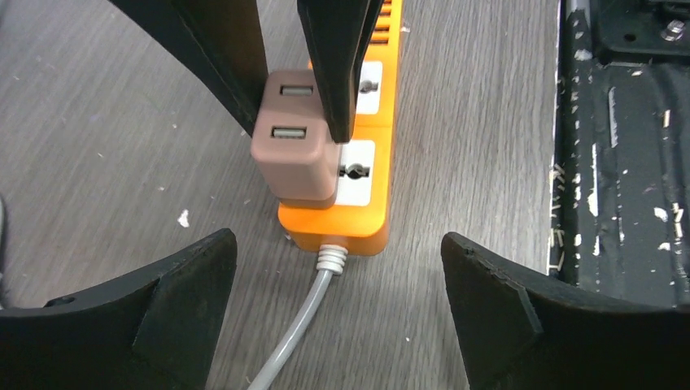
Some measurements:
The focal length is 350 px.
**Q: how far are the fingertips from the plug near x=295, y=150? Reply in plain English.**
Right now, the plug near x=295, y=150 is 0.049m from the gripper tips.

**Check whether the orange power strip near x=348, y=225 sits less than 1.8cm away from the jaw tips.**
yep

